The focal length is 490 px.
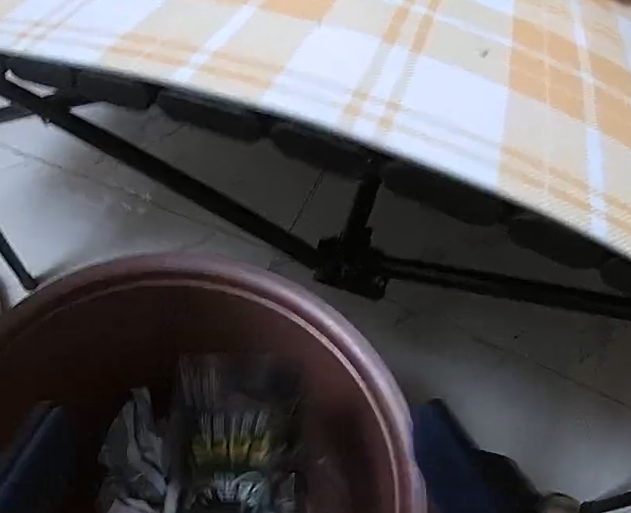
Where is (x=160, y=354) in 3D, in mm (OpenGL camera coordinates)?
(-105, -67, -319)

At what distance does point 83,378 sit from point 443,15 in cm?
29.9

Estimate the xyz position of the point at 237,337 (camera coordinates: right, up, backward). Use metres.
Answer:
(-0.048, -0.050, -0.298)

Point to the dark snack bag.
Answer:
(238, 454)

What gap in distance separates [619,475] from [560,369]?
0.18 metres

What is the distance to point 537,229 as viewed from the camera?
104 millimetres

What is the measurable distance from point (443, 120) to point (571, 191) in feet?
0.12

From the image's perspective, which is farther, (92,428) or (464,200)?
(92,428)

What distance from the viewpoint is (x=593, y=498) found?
0.52 metres

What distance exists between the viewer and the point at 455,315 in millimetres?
650

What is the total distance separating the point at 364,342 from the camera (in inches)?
9.85

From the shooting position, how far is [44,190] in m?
0.70

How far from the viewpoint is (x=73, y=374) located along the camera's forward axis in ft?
0.95

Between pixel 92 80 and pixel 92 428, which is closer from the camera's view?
pixel 92 80

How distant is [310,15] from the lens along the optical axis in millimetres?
133

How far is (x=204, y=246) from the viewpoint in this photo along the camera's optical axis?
0.67 meters

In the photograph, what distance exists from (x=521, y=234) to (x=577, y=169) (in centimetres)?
2.5

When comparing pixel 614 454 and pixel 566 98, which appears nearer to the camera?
pixel 566 98
